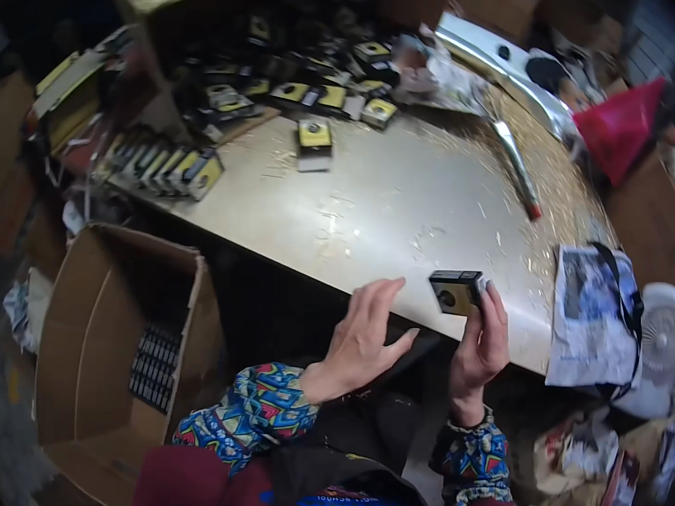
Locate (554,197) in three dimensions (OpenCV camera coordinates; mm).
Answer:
(505, -134, 507)

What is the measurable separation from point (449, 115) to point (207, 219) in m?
0.51

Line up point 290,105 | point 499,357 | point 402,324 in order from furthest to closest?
point 290,105 > point 402,324 > point 499,357

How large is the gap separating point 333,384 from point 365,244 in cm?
20.6

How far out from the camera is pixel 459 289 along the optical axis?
0.992ft

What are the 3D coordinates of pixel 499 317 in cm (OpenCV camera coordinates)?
(17.9, 6.9, 26.9)

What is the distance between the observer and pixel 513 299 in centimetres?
41.5

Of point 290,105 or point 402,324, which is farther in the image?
point 290,105

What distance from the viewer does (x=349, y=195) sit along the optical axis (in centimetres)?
44.5

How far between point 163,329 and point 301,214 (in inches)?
25.43

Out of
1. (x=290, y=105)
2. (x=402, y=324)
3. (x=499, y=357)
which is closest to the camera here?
(x=499, y=357)

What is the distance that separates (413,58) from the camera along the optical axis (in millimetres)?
521

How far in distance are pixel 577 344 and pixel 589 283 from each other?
0.436 feet

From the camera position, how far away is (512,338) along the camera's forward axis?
1.301 feet

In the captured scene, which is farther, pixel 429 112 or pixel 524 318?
pixel 429 112

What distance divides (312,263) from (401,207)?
171mm

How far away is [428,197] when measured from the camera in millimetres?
459

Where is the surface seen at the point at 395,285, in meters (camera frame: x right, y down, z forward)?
(0.067, 0.037, 0.321)

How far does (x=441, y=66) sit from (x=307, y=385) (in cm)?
59.9

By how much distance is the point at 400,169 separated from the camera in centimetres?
47.2

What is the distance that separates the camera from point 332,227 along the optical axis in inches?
16.56

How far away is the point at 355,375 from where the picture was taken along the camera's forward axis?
0.30 m
